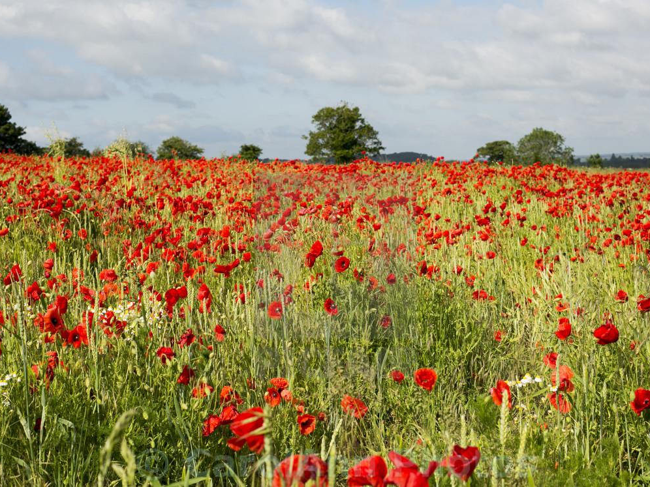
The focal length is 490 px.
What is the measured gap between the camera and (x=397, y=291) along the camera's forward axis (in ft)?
8.18

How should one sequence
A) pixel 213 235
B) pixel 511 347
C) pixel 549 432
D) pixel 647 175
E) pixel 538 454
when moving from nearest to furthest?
1. pixel 538 454
2. pixel 549 432
3. pixel 511 347
4. pixel 213 235
5. pixel 647 175

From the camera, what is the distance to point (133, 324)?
72.8 inches

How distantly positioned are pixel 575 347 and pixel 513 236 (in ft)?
10.1

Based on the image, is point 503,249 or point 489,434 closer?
point 489,434

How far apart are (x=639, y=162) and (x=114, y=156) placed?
39903 mm

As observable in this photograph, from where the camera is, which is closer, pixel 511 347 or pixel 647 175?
pixel 511 347

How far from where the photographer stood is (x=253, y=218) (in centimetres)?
468

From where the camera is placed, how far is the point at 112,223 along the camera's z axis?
4932 mm

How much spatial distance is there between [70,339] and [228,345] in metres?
0.68

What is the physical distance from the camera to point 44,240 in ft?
15.8

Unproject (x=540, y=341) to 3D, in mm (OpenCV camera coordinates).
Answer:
(1096, 502, 2483)

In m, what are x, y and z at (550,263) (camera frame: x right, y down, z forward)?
(1.72, 0.15, 3.71)

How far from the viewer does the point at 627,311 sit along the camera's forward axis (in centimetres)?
258

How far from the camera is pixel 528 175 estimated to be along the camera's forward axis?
8.31 meters

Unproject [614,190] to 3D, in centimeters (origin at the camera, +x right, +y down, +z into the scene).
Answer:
(413, -75, 692)

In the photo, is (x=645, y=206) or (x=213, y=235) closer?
(x=213, y=235)

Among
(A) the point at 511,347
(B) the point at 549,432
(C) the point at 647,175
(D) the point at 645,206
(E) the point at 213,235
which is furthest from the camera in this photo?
(C) the point at 647,175

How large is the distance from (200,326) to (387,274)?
1033 mm

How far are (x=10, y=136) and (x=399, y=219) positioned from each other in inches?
1990

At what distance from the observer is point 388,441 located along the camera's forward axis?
1960 millimetres

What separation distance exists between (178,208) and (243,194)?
158 cm

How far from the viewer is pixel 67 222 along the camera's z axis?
5132mm
